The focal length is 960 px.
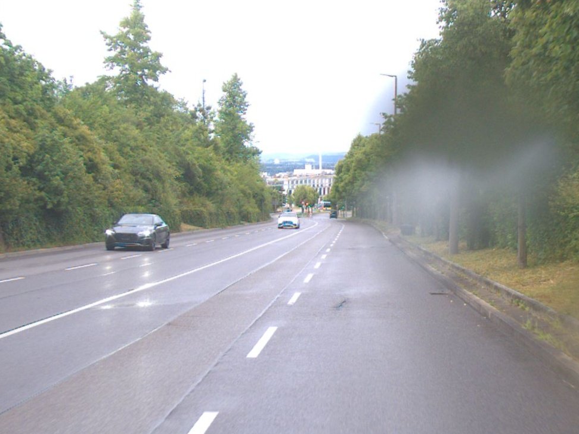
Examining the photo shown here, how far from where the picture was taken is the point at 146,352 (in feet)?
35.6

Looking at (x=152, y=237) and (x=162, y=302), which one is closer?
(x=162, y=302)

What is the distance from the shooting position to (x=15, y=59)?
41.6 metres

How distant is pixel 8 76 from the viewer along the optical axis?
136 ft

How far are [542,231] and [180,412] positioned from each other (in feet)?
48.5

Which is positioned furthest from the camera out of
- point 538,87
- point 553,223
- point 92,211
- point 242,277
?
point 92,211

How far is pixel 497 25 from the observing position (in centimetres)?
1901

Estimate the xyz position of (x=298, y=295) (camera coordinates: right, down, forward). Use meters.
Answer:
(0.18, 1.43, 18.49)

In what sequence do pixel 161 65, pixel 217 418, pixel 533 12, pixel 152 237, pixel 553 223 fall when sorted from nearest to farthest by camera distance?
pixel 217 418 < pixel 533 12 < pixel 553 223 < pixel 152 237 < pixel 161 65

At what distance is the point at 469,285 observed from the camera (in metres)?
19.2

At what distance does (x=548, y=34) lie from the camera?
1026cm

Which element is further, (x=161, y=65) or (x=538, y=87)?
(x=161, y=65)

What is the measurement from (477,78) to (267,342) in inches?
392

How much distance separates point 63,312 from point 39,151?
77.4ft

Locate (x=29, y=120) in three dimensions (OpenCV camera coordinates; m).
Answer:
(-10.84, -3.84, 41.40)

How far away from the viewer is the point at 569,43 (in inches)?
390

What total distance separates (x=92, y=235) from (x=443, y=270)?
2161 cm

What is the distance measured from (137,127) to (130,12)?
42.0 ft

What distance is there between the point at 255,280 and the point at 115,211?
84.6 ft

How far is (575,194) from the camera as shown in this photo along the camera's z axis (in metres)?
17.4

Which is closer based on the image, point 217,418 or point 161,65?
point 217,418

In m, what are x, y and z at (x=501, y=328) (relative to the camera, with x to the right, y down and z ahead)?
(2.93, 1.48, 13.19)

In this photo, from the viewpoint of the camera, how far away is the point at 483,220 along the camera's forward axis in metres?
31.7
